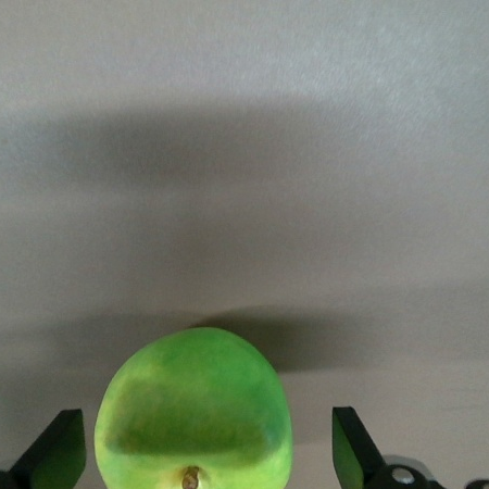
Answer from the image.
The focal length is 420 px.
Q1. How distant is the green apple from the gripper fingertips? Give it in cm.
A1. 1.6

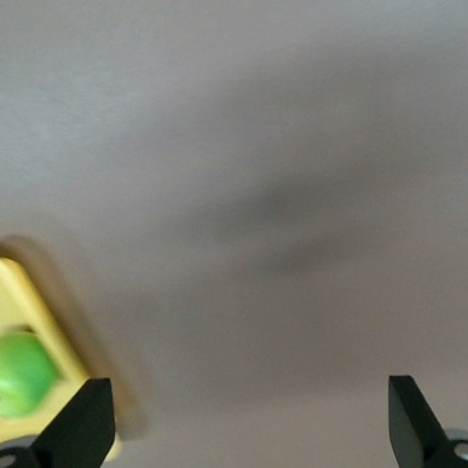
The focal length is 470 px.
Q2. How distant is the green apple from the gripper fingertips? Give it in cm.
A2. 36.7

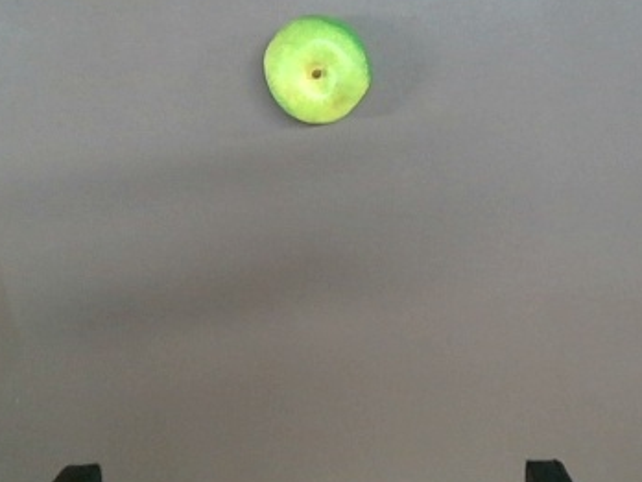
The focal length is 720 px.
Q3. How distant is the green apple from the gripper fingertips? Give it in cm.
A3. 39.8

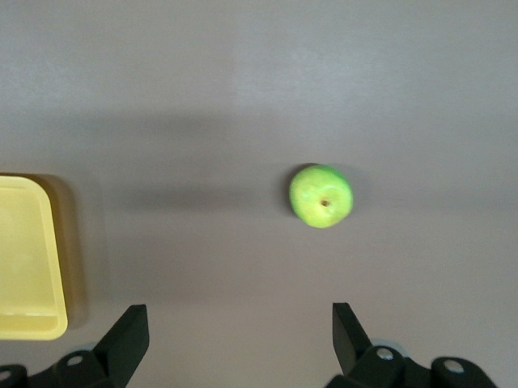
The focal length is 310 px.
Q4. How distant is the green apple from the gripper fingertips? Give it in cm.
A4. 24.9

